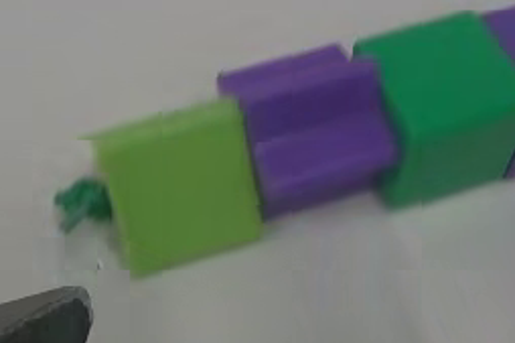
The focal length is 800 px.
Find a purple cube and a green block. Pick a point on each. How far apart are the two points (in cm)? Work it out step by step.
Purple cube: pixel (321, 136), depth ≈ 19.4 cm
Green block: pixel (461, 104), depth ≈ 19.0 cm
Difference in the image plane ≈ 3.4 cm
Depth difference = 19.4 - 19.0 = 0.4 cm
Straight-line distance = √(difference in the image plane² + depth difference²) = √(3.4² + 0.4²) = 3.4 cm
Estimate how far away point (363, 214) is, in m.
0.206
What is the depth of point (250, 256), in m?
0.199
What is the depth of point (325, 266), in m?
0.198
